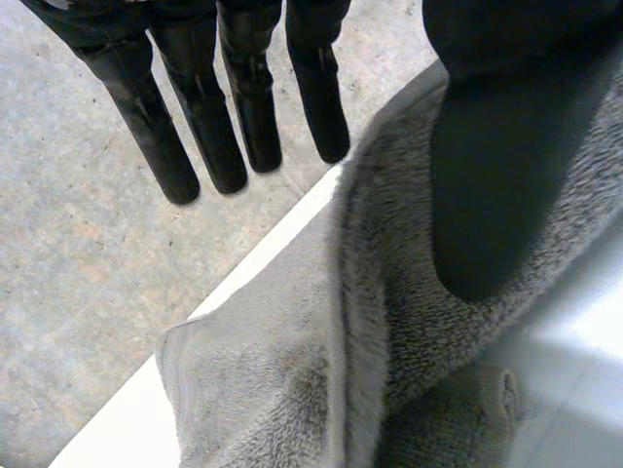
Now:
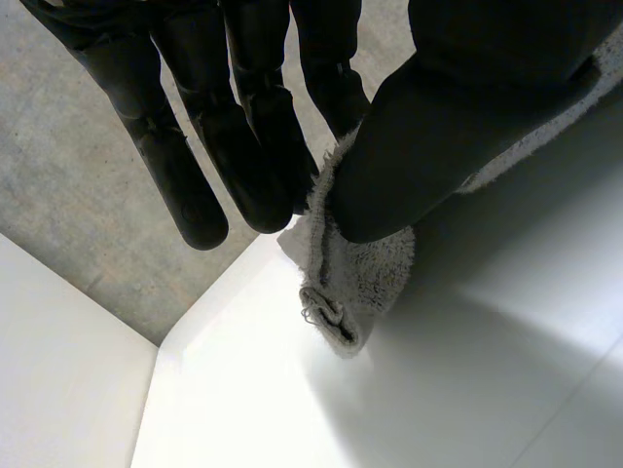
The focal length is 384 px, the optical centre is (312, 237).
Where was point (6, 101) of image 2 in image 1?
out of view
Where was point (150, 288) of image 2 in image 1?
[30, 411]
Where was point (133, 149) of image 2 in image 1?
[19, 255]
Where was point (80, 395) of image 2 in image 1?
out of view
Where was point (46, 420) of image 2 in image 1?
out of view
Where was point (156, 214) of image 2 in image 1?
[43, 325]
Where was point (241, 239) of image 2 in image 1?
[145, 346]
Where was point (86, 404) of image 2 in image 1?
out of view
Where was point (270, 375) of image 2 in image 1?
out of view
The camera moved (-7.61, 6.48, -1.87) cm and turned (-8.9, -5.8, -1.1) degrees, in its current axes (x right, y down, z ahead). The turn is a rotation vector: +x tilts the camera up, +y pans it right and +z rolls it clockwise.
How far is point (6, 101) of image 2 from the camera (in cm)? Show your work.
Same point in image 1: out of view, so can't triangulate
Estimated depth: about 51.4 cm
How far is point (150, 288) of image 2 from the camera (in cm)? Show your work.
Same point in image 1: (30, 411)
Lens distortion: small
Corrected for the turn = (30, 411) rotated by (8.9, 5.8, 1.1) degrees = (96, 331)
Disparity in x = 96 - 150 = -54 px
Pixels from centre = 96 - 312 = -216 px
Depth = (focal length * move right - pixels from centre * move ahead) / disparity = (384 * (-7.61) - (-216) * (-1.87)) / (-54) = (-2922.24 - 403.92) / (-54) = -3326.16 / (-54) = 61.6 cm
